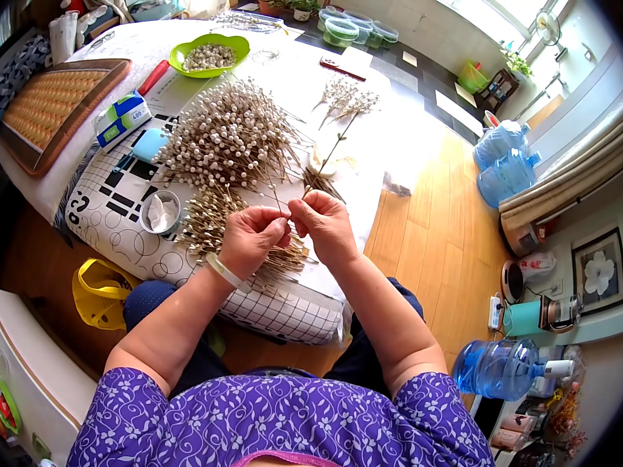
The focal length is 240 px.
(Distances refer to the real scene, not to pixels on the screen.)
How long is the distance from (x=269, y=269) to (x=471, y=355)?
0.998 m

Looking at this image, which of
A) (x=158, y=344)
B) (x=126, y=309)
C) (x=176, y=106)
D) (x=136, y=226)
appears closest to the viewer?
(x=158, y=344)

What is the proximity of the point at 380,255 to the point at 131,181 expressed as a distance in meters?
0.872

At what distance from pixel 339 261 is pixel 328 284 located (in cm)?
13.2

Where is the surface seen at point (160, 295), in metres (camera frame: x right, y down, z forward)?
(-0.231, 0.097, 0.305)

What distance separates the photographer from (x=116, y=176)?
0.388 meters

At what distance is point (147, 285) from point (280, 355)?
558mm

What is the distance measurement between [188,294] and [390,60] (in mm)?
2170

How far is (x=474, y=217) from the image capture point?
1168mm

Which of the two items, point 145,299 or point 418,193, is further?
point 418,193

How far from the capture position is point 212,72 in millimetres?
504

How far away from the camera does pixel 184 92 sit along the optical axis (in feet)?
1.579

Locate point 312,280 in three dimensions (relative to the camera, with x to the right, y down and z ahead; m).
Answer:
(0.002, 0.085, 0.427)

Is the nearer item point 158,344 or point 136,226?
point 158,344

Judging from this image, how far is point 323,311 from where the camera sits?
415 millimetres

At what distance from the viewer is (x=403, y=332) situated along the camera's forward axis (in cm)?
30.1

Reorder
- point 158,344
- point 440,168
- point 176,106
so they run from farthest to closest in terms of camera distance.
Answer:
point 440,168
point 176,106
point 158,344

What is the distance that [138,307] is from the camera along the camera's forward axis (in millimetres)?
276

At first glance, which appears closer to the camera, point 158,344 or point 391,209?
point 158,344

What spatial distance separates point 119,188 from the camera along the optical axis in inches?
14.97

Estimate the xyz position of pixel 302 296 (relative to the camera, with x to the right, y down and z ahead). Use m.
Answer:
(-0.015, 0.110, 0.410)

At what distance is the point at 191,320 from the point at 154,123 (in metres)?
0.478

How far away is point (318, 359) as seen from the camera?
0.738m
